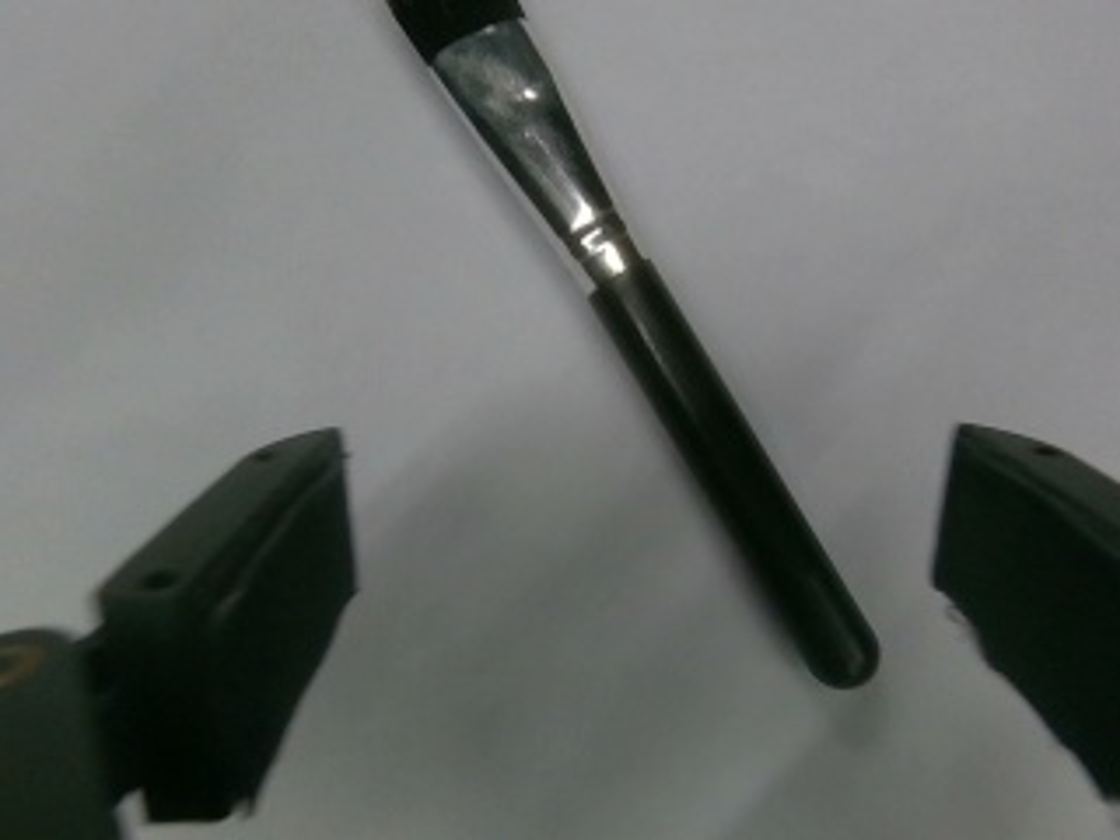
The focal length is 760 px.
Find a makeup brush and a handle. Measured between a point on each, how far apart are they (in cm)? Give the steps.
Makeup brush: at (470, 36), depth ≈ 12.3 cm
Handle: at (799, 582), depth ≈ 11.9 cm
Offset across the image ≈ 10.2 cm
Depth offset = 12.3 − 11.9 = 0.4 cm
Straight-line distance = √(offset across the image² + depth offset²) = √(10.2² + 0.4²) = 10.2 cm
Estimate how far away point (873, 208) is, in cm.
13.0
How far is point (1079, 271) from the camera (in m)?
0.13
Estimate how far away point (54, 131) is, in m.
0.13
